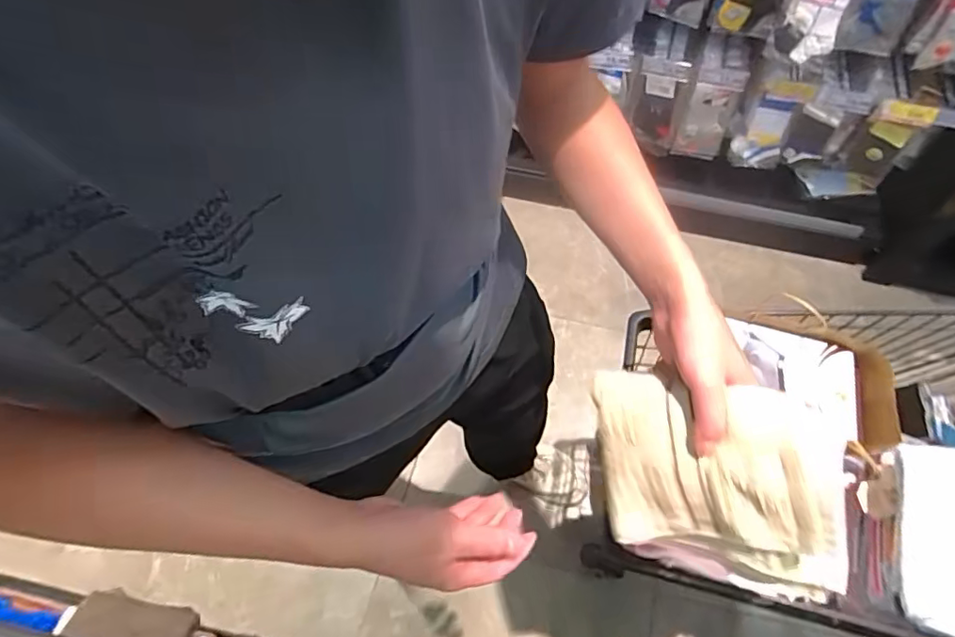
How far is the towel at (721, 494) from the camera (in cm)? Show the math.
Edge pixels: (603, 485), (844, 485)
Actual span ≈ 19.3 cm
Span in pixels = 844 - 603 = 241 px
Focal length ≈ 550 px
Distance from the camera = focal length × actual span / span in pixels = 550 × 19.3 / 241 = 44.0 cm
